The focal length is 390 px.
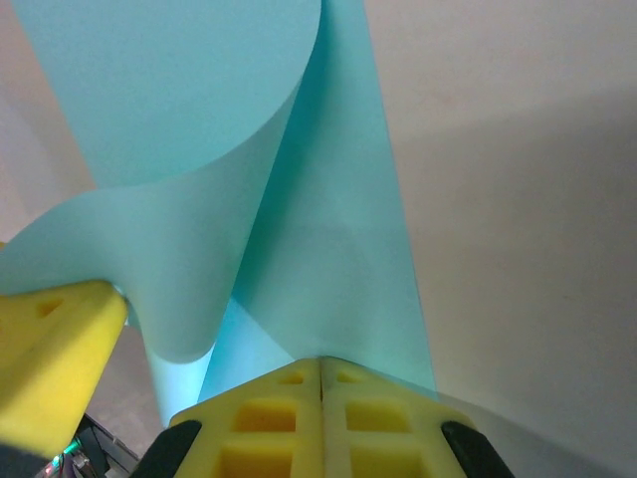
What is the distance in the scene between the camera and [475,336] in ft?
0.217

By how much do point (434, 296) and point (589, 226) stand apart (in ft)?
0.085

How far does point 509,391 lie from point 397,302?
0.024 m

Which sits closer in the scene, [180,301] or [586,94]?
[586,94]

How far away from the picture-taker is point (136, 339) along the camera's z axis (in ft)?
0.528

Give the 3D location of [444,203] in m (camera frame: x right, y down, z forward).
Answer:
(0.020, -0.006, 0.061)

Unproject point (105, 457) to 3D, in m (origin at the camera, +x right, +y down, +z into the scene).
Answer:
(-0.161, 0.166, 0.295)

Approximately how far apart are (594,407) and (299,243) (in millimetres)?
57

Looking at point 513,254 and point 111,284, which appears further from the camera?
point 111,284

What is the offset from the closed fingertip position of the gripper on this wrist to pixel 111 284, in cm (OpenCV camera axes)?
(-5.3, -2.2, 0.5)

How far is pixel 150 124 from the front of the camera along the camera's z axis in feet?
0.318

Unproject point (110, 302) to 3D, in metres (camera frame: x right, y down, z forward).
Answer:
(-0.052, 0.016, 0.098)

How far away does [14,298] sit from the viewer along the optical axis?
90mm

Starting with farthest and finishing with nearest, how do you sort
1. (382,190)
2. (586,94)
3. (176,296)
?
(176,296) > (382,190) > (586,94)

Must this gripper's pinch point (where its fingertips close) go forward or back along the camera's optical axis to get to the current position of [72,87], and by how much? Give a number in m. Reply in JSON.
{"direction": "forward", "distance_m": 0.021}

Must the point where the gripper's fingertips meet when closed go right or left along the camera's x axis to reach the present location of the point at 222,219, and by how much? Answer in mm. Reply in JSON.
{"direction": "left", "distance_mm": 19}

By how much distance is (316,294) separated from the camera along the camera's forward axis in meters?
0.086

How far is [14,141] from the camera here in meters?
0.159

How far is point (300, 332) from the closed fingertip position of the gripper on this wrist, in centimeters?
1.2

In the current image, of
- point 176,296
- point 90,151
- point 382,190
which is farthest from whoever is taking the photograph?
point 90,151

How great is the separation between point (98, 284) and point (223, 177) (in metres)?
0.054

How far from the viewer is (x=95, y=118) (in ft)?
0.372

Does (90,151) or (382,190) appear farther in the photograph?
(90,151)

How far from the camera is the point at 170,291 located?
8.6 cm

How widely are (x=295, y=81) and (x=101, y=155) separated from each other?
0.087m

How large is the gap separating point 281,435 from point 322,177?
1.74 inches

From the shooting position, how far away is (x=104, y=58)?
0.325ft
